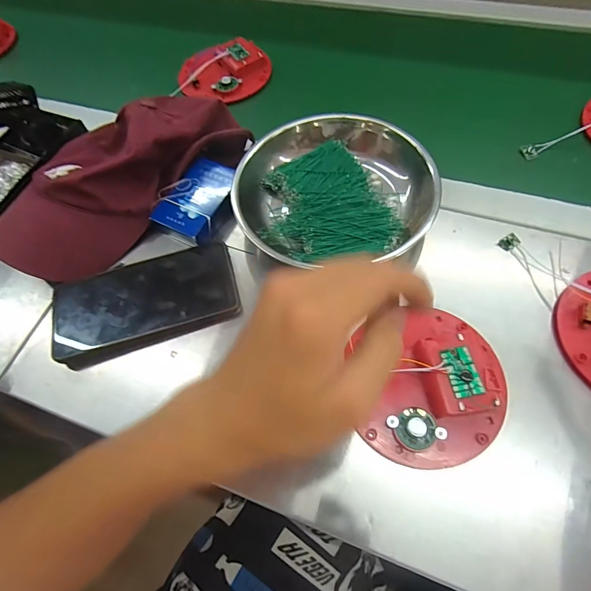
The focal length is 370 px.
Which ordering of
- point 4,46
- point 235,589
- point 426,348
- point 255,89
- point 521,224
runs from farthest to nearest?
point 4,46, point 255,89, point 521,224, point 235,589, point 426,348

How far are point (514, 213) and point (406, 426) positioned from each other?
0.238 meters

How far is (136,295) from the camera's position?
1.102 feet

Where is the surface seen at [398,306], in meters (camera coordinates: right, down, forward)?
(0.050, 0.006, 0.177)

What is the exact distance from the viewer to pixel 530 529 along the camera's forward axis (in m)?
0.393

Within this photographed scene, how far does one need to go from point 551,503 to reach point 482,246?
0.922ft

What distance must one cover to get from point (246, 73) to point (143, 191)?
0.236m

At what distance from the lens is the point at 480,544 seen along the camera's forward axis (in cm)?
42.7

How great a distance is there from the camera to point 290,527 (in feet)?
1.068

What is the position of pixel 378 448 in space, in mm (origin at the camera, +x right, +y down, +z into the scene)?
(61, 112, 268)

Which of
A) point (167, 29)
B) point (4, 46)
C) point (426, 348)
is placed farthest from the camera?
point (167, 29)

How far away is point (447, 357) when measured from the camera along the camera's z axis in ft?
0.898

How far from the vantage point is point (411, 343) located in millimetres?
298

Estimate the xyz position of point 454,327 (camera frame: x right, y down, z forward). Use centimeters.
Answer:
(13.0, 2.6, 30.0)

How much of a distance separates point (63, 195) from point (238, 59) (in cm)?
29.2

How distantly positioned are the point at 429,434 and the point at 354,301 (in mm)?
155

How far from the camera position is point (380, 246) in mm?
329

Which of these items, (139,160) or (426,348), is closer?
(426,348)

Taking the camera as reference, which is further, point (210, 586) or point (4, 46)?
point (4, 46)

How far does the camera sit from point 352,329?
16.4cm

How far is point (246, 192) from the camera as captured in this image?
0.358 metres

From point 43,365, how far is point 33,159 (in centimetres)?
24.9

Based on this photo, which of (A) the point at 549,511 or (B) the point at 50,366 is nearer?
(B) the point at 50,366
